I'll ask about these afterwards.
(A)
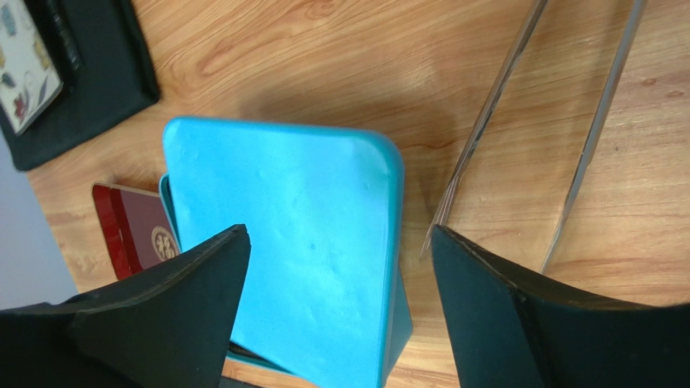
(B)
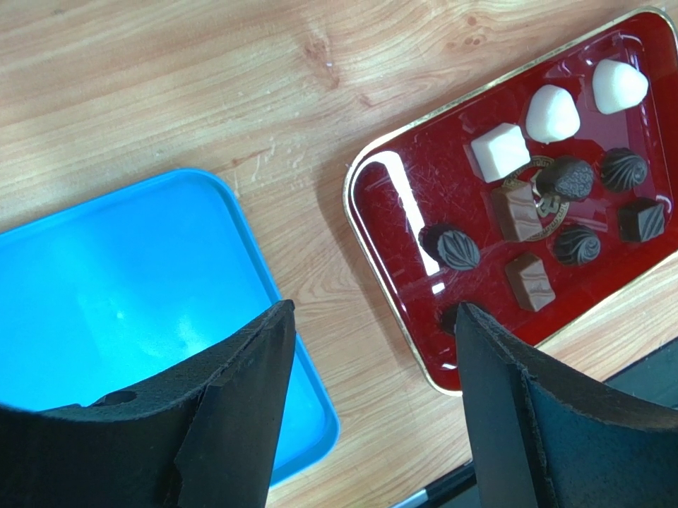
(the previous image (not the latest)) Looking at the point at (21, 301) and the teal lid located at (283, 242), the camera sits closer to the teal lid located at (283, 242).
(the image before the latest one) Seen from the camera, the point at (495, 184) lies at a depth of 21.3 centimeters.
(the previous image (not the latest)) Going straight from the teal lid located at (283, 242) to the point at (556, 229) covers 16.6 centimeters.
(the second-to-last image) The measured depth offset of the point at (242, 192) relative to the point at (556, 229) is 3.1 centimeters.
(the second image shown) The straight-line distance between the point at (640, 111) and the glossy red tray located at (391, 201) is 18.9 centimeters.
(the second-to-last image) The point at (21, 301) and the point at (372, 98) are 78.5 centimeters apart.
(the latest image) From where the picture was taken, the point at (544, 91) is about 26.7 centimeters away.
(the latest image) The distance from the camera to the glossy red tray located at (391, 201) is 26.2 centimeters.
